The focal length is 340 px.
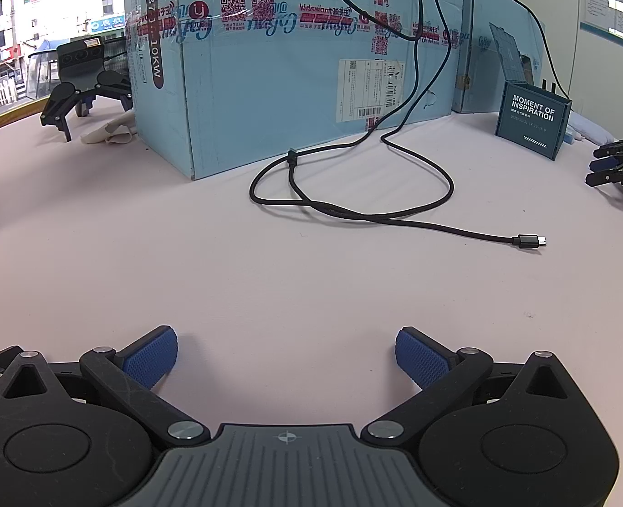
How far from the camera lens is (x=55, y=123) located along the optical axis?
39.1cm

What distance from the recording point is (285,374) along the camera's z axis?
0.467 ft

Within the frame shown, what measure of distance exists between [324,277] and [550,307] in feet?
0.490

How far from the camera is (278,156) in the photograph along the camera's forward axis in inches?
12.96

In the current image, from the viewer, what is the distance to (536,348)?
154 millimetres

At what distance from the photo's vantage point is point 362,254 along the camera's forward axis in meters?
0.212

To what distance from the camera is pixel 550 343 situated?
0.156 m

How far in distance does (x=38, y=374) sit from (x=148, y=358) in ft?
0.147

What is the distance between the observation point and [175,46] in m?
0.212

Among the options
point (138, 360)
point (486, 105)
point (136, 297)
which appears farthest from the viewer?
point (486, 105)

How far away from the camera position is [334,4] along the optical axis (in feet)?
0.911

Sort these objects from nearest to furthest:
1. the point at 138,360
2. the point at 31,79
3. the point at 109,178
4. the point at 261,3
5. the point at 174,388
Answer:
the point at 138,360, the point at 174,388, the point at 261,3, the point at 109,178, the point at 31,79

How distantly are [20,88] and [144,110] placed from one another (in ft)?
11.611

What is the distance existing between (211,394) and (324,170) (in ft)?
0.752

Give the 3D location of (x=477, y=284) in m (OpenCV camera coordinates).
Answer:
(0.103, 0.019, 0.194)

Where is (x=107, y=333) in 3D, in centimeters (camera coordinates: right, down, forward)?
(-10.4, 4.2, 14.9)

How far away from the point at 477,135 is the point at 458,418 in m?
0.502

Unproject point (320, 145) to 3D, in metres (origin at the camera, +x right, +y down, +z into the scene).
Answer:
(0.011, -0.118, 0.362)

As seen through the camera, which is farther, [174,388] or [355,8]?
[355,8]

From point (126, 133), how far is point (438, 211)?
0.385 meters

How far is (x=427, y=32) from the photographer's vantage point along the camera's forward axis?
0.390m

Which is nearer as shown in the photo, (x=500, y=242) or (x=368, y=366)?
(x=368, y=366)

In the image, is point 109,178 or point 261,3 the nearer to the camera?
point 261,3
